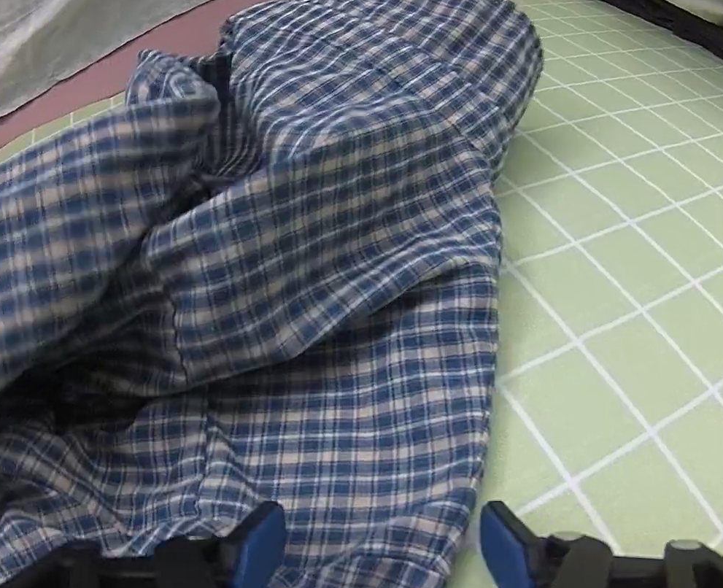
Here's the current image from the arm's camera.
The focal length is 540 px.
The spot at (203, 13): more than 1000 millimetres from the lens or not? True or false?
False
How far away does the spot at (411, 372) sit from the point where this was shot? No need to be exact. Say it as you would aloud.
One hundred eighty-three millimetres
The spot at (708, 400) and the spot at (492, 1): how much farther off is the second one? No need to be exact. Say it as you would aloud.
Sixty-eight millimetres
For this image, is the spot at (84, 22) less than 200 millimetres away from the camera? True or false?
False
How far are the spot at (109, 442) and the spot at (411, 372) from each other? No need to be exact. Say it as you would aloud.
One hundred nine millimetres
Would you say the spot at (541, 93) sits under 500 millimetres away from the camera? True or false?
True
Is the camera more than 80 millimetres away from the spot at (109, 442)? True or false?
True
